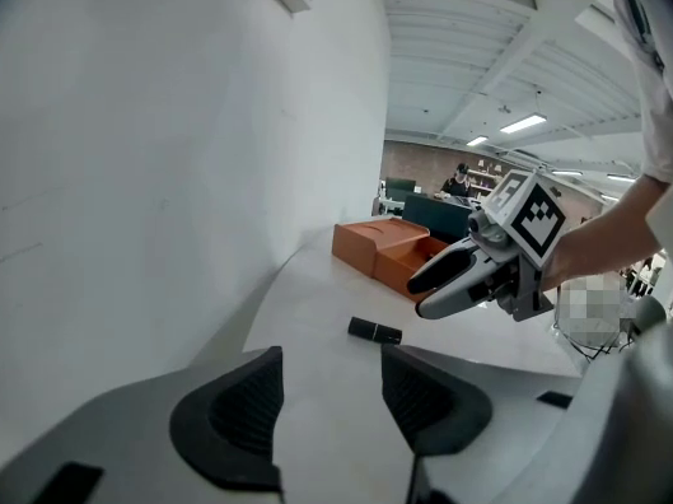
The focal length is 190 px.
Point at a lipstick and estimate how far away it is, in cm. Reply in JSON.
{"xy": [373, 332], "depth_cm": 24.0}
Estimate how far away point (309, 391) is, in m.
0.177
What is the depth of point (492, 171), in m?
3.260
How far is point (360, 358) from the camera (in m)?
0.220
